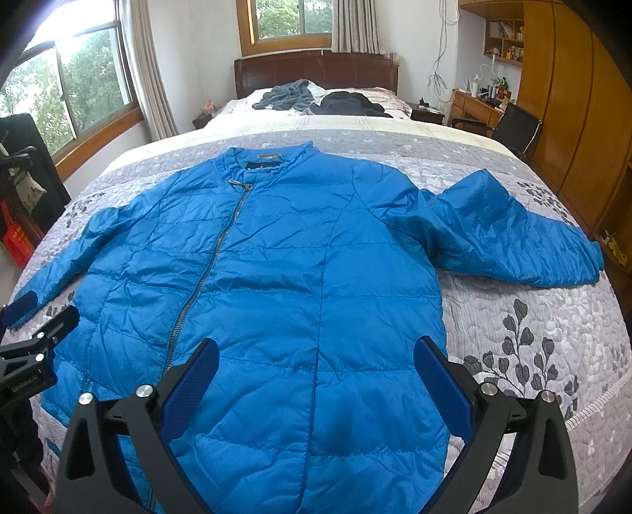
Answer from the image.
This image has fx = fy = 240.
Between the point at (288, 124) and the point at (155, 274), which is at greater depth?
point at (288, 124)

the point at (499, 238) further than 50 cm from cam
no

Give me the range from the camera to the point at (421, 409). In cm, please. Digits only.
14.1

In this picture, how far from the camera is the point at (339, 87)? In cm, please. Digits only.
207.2

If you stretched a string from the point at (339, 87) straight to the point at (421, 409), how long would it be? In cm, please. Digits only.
282.8

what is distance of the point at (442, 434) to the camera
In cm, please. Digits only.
12.6

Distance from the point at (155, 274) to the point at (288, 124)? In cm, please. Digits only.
54.2

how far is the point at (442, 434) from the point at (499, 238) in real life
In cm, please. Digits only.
23.4

